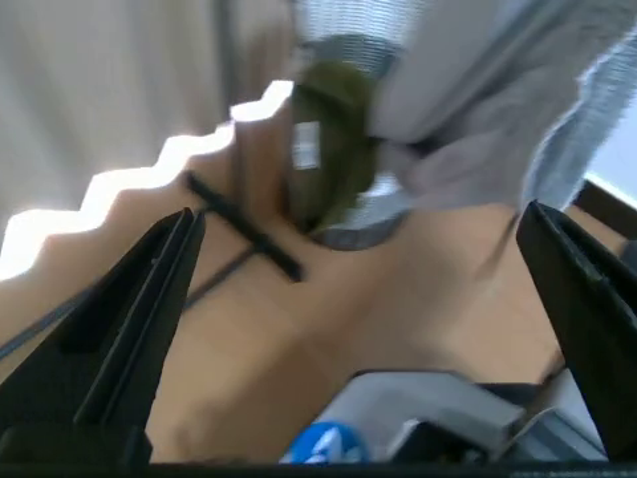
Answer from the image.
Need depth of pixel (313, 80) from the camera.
53.9 cm.
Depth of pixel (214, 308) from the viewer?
88.6 cm.
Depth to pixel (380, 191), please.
68.8 cm.
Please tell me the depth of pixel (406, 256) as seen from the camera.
100.8 cm.
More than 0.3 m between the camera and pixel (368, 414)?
Yes.
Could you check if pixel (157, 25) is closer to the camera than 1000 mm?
Yes.
